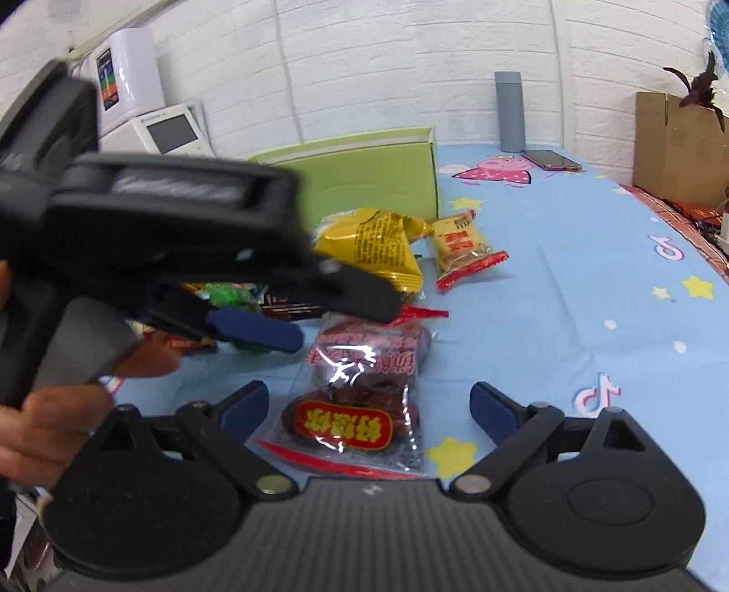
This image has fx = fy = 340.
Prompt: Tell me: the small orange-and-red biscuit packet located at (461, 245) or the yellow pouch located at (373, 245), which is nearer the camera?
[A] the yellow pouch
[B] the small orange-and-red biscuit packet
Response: A

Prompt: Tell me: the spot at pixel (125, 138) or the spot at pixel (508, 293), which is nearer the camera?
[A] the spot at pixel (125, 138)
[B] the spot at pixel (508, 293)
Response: B

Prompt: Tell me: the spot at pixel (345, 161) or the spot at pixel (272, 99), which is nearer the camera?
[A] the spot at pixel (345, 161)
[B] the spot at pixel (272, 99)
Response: A

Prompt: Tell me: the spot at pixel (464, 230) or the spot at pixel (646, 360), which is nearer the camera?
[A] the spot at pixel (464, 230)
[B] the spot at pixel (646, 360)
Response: B

